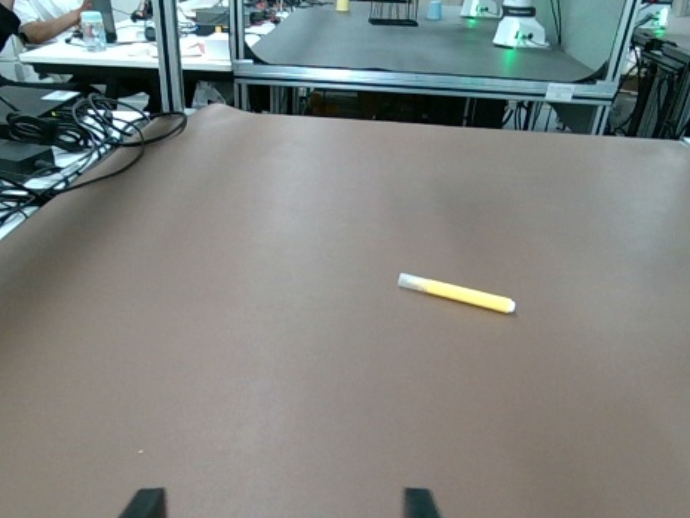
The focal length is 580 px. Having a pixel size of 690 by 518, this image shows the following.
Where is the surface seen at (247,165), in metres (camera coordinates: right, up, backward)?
(-0.159, 0.151, -0.938)

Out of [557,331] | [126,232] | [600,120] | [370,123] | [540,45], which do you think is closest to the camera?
[557,331]

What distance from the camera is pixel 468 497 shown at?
1.294 ft

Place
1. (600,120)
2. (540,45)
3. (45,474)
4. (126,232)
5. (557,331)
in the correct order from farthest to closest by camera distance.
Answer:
(540,45) → (600,120) → (126,232) → (557,331) → (45,474)

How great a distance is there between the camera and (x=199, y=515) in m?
0.368

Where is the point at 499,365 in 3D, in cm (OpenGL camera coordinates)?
(14.0, -9.8, -52.5)

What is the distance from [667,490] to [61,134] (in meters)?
0.991

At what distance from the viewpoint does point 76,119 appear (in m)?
1.008

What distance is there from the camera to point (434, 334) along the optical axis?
0.561 m

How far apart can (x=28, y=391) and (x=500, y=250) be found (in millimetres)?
544

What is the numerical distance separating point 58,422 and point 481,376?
0.356 meters

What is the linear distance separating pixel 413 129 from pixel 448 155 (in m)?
0.135

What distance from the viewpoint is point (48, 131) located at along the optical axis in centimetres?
96.3

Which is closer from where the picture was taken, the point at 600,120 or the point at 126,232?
the point at 126,232

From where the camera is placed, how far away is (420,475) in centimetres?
40.9

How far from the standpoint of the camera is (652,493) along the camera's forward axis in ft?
1.338

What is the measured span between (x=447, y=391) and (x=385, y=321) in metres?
0.112

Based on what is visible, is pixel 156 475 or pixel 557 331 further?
pixel 557 331

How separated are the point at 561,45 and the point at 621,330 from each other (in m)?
1.625

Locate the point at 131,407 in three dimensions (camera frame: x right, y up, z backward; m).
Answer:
(-0.174, -0.121, -0.454)

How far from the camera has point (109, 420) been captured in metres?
0.439

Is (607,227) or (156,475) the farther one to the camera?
(607,227)

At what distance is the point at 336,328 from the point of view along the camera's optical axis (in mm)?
561
